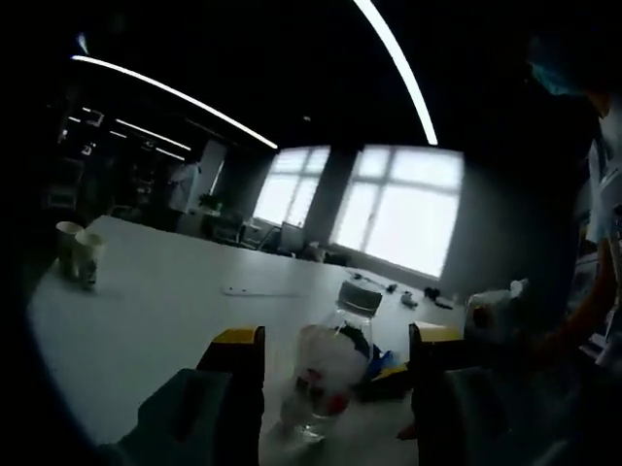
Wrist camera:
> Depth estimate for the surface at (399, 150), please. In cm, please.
About 288.1 cm
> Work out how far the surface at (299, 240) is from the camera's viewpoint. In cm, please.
About 271.2 cm
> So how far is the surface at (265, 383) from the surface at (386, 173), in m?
About 3.124 m
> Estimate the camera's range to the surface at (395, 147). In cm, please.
About 293.6 cm
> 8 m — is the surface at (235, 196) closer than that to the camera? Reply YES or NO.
YES
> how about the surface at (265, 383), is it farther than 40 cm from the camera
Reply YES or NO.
NO
